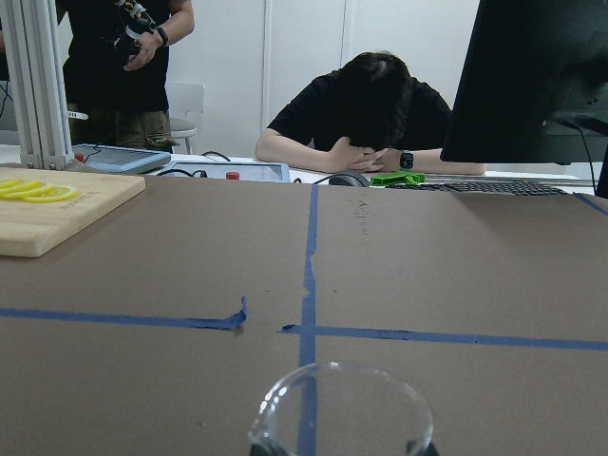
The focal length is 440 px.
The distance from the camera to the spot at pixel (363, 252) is 43.5cm.
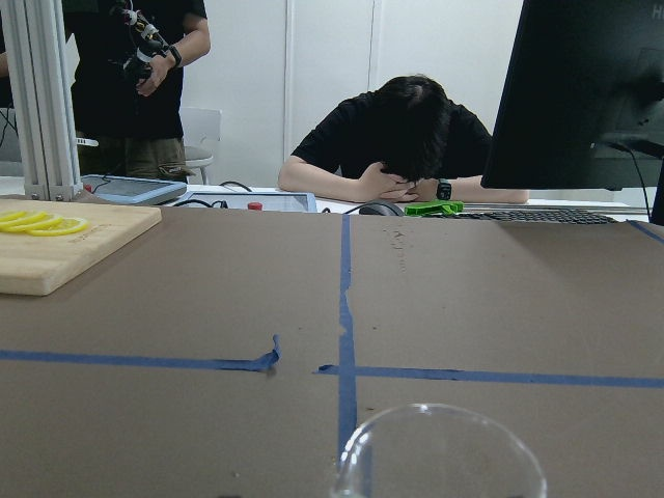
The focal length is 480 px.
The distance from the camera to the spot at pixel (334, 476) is 21.5cm.
